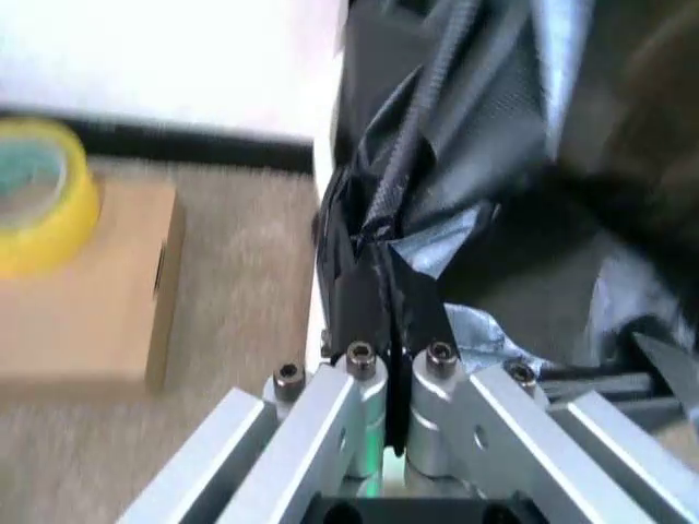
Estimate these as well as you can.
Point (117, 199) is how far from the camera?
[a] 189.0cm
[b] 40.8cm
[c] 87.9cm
b
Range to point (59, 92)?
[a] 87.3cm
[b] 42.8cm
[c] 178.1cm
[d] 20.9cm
b
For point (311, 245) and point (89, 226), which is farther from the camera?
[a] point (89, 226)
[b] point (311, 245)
b
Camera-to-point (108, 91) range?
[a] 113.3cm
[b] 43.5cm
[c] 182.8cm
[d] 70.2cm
b
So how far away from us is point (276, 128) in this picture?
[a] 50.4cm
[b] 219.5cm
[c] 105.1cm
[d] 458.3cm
a
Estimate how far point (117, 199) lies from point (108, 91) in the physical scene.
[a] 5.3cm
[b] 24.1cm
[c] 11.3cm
c
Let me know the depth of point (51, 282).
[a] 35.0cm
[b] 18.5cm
a
